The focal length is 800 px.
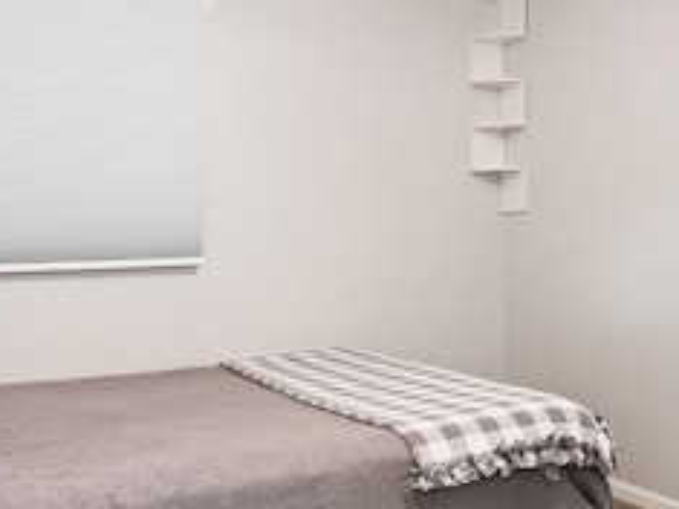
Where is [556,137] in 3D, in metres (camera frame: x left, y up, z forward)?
(-1.03, 0.55, 3.66)

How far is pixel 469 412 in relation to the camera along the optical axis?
2.19 metres

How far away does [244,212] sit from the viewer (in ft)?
11.6

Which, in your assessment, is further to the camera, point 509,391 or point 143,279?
point 143,279

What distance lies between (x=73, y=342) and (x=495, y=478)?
6.09ft

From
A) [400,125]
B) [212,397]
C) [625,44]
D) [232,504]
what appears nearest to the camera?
[232,504]

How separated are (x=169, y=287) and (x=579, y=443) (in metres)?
1.88

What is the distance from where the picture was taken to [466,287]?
3968 mm

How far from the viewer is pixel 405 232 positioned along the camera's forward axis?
385 centimetres

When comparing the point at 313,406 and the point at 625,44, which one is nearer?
the point at 313,406

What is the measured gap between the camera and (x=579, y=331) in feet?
11.6

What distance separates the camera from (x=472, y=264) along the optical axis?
13.1 feet

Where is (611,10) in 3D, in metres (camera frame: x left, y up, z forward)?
(-1.18, 1.06, 3.34)

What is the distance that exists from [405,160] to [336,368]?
48.5 inches

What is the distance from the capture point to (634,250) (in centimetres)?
323

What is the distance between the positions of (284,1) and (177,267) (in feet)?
4.08

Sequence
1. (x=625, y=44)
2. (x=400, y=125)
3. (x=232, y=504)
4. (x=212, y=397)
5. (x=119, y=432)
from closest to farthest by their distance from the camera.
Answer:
1. (x=232, y=504)
2. (x=119, y=432)
3. (x=212, y=397)
4. (x=625, y=44)
5. (x=400, y=125)

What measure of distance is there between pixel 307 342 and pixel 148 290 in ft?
2.37

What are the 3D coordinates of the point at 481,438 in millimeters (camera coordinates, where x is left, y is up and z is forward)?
(-380, -482, 2064)

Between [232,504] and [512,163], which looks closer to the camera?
[232,504]

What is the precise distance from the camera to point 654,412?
313 centimetres

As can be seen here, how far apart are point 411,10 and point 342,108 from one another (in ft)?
2.03

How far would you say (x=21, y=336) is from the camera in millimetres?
3201
